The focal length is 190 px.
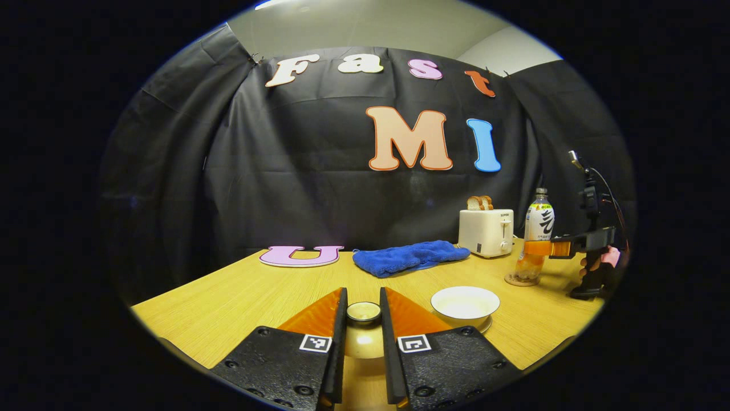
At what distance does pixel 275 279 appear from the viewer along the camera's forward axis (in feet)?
1.151

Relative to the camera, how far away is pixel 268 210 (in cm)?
68.1

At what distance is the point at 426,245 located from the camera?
1.719ft

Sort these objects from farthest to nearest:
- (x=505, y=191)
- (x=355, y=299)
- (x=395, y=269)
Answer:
(x=505, y=191) > (x=395, y=269) > (x=355, y=299)

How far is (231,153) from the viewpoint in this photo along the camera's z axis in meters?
0.654

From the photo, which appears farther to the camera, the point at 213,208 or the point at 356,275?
the point at 213,208

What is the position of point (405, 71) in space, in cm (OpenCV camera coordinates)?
(21.6, -82.9, 69.7)

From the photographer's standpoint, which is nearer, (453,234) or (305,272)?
(305,272)

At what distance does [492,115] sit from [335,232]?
1.115 m

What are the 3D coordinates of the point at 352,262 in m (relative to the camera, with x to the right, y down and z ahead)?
(-0.039, 0.186, 0.528)

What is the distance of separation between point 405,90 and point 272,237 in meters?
0.980

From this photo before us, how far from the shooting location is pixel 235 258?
2.141ft

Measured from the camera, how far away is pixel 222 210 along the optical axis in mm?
648

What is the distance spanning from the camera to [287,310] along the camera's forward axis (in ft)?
0.733

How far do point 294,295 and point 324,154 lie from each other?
59.0 cm

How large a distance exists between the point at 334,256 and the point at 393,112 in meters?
0.697

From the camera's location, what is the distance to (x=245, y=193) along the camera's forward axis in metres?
0.666

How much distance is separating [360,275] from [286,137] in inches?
26.87

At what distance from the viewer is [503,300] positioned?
0.208 meters

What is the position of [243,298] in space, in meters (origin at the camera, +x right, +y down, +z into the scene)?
(-0.213, 0.180, 0.229)

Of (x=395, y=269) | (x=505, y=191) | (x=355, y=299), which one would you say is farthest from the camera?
(x=505, y=191)

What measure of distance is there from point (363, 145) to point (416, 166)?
23.6cm
